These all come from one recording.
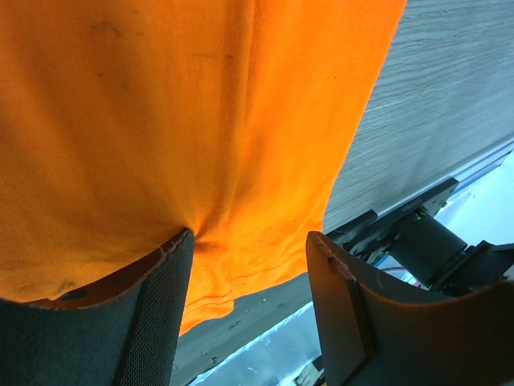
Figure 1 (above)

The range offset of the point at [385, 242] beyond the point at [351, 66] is 20.4cm.
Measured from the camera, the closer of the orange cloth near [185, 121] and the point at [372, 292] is the point at [372, 292].
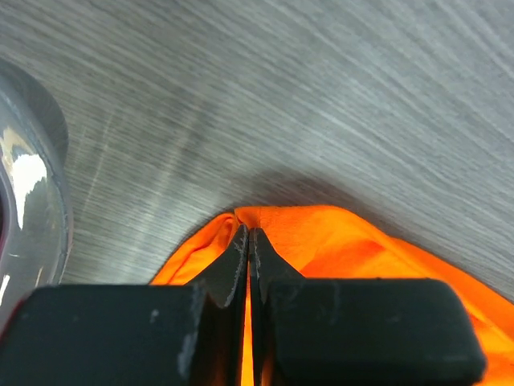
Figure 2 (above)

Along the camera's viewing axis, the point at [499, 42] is 15.7cm out.
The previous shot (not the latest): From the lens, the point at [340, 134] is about 16.5cm away.
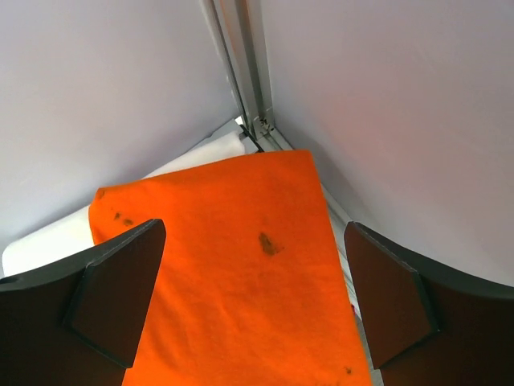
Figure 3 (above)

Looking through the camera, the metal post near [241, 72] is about 27.4cm away.
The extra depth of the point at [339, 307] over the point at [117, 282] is 13.3cm.
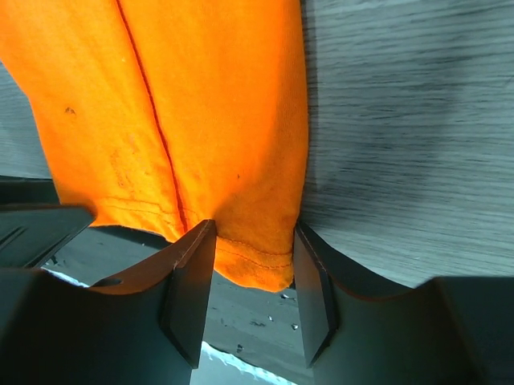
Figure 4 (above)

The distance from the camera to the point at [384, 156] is 10.9cm.
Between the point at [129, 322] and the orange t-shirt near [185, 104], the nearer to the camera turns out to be the point at [129, 322].
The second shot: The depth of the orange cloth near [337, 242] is 18.2cm.
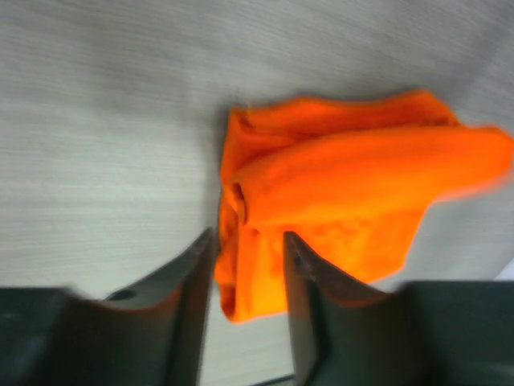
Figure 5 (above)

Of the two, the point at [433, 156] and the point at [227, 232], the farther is the point at [227, 232].
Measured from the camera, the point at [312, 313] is 7.5cm away.
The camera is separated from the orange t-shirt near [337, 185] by 19.3cm.
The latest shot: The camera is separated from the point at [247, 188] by 18.3cm.
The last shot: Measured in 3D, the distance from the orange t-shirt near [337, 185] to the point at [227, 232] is 9.3cm.
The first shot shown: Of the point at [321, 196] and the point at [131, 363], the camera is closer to the point at [131, 363].
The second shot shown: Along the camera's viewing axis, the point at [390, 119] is 16.5cm out.
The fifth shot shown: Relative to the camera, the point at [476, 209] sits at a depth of 40.0cm.
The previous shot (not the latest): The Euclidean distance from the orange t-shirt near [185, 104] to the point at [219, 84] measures 2.2cm.
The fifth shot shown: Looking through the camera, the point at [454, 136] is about 21.1cm away.
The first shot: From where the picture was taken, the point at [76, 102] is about 8.3cm away.
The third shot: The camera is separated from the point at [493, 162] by 12.3cm.
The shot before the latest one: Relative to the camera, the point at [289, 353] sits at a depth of 21.7cm.
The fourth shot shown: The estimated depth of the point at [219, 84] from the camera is 12.2cm.
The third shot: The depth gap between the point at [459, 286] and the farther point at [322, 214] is 18.4cm.
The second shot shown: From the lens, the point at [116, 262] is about 17.5cm away.
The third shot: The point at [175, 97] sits 27.3cm from the camera.
